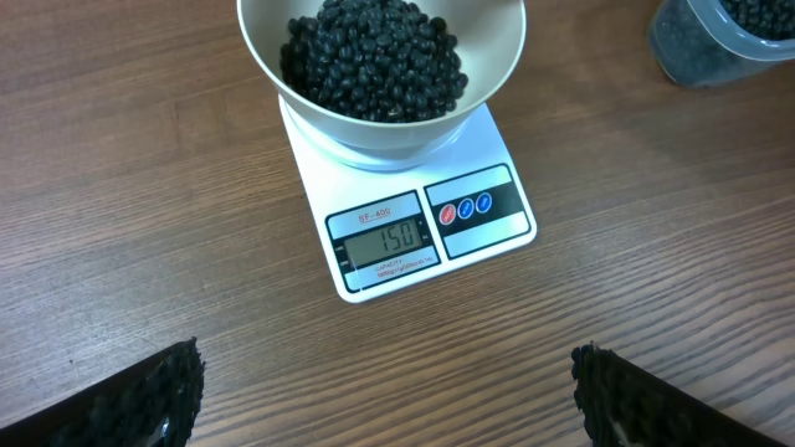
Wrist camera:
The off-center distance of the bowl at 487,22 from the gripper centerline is 6 cm right.
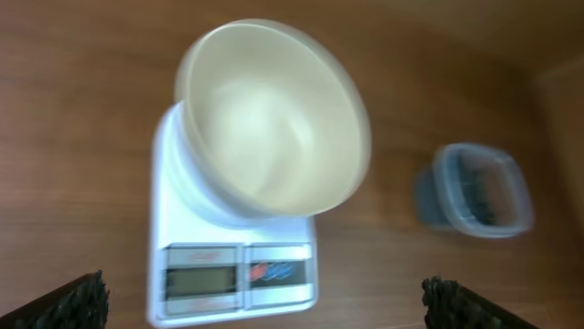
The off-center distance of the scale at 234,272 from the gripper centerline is 3 cm left.
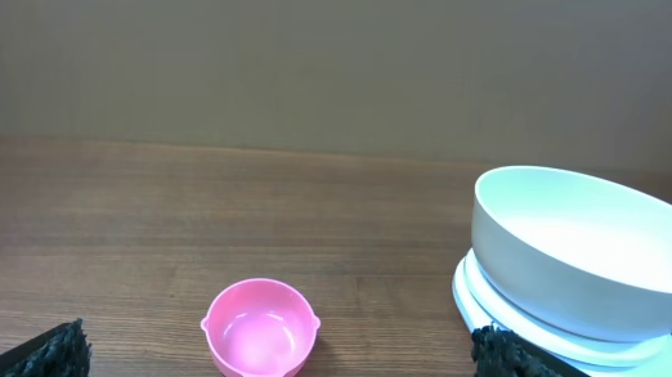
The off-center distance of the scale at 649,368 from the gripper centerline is 25 cm right.
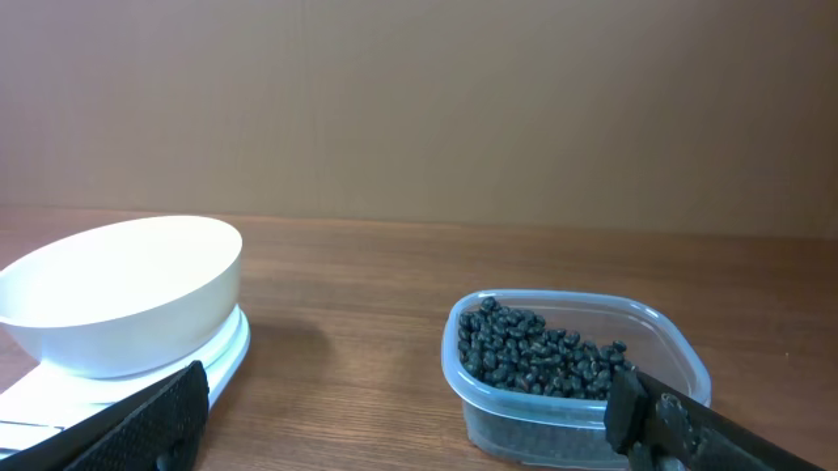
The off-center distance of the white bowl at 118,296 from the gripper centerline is 26 cm left.
